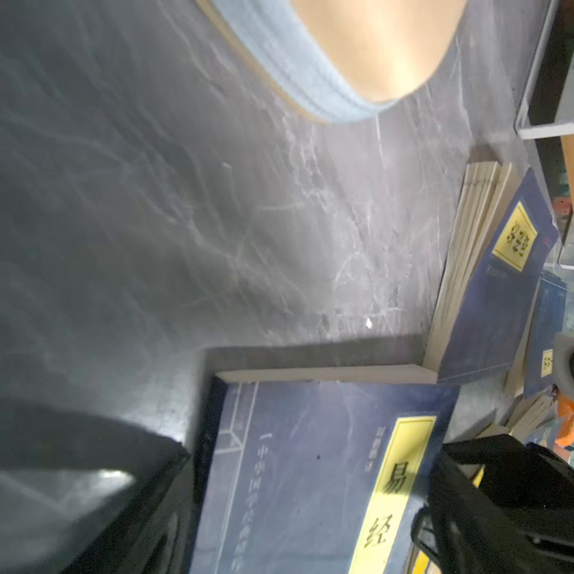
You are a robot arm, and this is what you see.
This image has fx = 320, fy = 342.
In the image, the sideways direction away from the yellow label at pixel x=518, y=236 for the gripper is left.
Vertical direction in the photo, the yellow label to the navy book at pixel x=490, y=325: down.
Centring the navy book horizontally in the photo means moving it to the left.
